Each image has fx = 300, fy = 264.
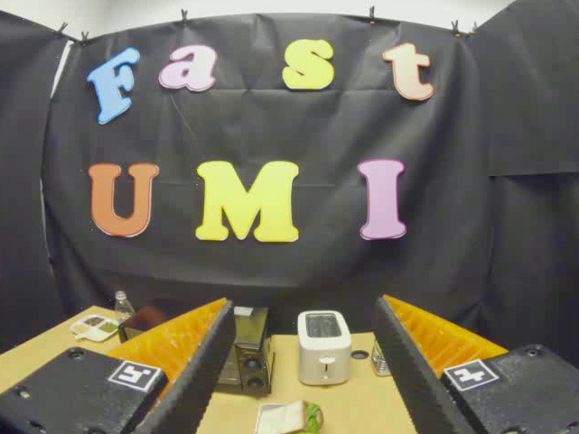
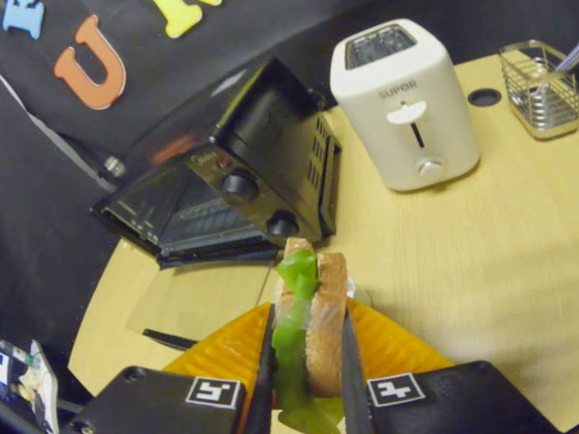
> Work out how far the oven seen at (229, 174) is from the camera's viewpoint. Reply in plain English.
Around 24.0 centimeters.
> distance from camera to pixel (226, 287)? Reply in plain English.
39.1 centimeters or so.
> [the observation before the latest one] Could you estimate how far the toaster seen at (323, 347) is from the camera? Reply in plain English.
The toaster seen at (323, 347) sits about 58.8 centimeters away.
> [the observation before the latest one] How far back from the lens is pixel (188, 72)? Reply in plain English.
Looks like 90.6 centimeters.
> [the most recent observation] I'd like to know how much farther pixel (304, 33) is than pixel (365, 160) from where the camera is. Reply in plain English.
Pixel (304, 33) is 6.4 centimeters farther back.
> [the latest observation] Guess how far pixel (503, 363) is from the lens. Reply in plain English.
Estimated at 14.6 centimeters.
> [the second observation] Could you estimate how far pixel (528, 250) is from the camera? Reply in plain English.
About 19.0 centimeters from the camera.
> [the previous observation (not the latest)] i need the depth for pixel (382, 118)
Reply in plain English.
Roughly 91.2 centimeters from the viewpoint.
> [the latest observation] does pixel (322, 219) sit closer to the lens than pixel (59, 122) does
yes
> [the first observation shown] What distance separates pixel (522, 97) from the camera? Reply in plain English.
The camera is 67.6 centimeters from pixel (522, 97).
